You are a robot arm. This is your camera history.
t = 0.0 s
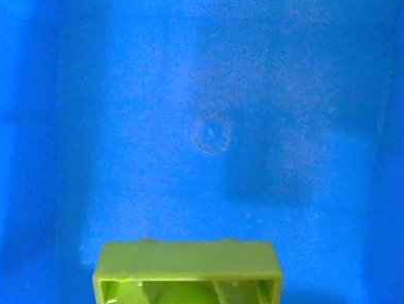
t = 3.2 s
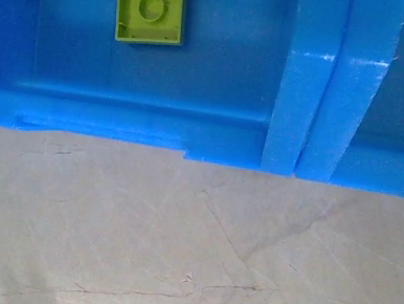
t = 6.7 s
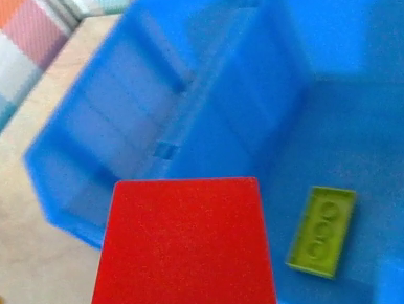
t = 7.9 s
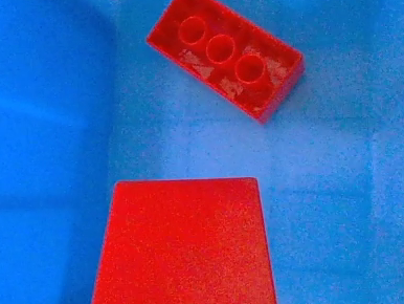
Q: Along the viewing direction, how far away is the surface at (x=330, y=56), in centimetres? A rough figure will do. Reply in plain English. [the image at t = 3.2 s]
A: From the lens, the surface at (x=330, y=56) is about 9 cm away.
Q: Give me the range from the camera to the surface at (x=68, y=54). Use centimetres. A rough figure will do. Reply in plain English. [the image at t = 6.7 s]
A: By my estimate, the surface at (x=68, y=54) is 70 cm from the camera.
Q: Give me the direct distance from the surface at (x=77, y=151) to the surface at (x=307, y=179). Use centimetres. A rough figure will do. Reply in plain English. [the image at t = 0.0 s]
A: A string stretched from the surface at (x=77, y=151) to the surface at (x=307, y=179) would measure 9 cm.
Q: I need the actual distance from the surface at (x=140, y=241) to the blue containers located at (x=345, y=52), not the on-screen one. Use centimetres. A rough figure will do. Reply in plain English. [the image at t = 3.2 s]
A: distance from the surface at (x=140, y=241) to the blue containers located at (x=345, y=52) is roughly 16 cm
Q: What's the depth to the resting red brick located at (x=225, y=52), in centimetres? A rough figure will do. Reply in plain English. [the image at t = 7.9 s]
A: The resting red brick located at (x=225, y=52) is at a depth of 18 cm.
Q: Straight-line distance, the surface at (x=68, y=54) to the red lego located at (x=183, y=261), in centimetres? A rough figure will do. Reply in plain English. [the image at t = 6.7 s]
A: The estimated distance from the red lego located at (x=183, y=261) to the surface at (x=68, y=54) is 69 cm.
